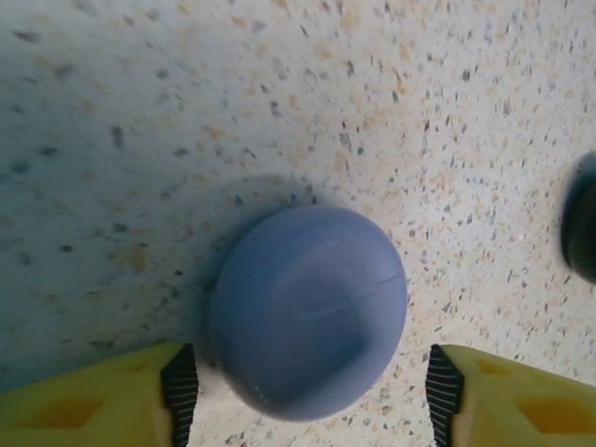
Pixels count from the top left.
the surface at [348, 22] further than 5 centimetres from cam Yes
I want to know how far the surface at [379, 103] is from the camera. (Unit: cm) Around 11.8 centimetres
depth of the surface at [385, 263]
(Unit: cm) Around 10.5 centimetres
